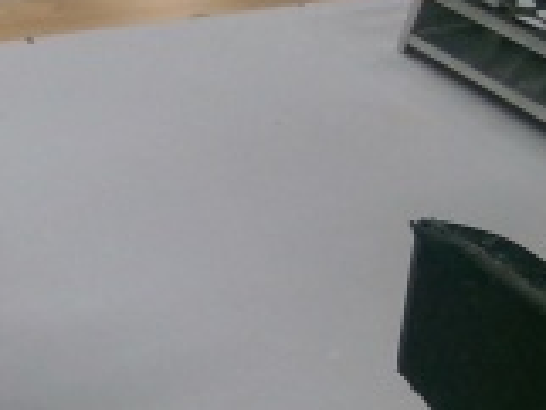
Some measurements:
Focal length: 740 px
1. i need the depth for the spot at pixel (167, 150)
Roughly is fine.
34 centimeters
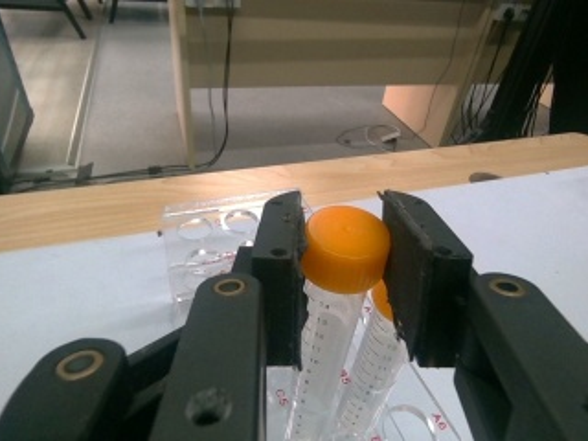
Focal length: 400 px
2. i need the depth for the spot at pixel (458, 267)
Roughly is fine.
8 centimeters
